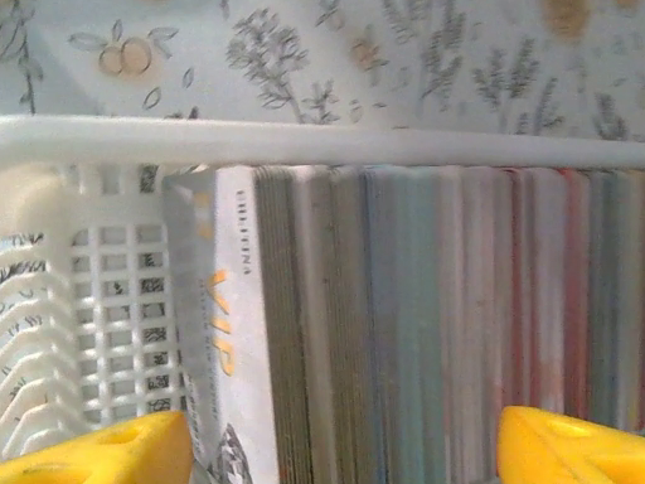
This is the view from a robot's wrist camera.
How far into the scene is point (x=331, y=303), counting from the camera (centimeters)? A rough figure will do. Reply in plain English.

It's about 11 cm away.

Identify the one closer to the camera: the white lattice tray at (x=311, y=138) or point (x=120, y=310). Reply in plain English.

The closer one is the white lattice tray at (x=311, y=138).

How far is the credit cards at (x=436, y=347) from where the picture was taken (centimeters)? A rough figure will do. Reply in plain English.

Roughly 12 cm.

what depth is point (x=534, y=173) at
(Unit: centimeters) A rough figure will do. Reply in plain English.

Estimated at 13 cm.

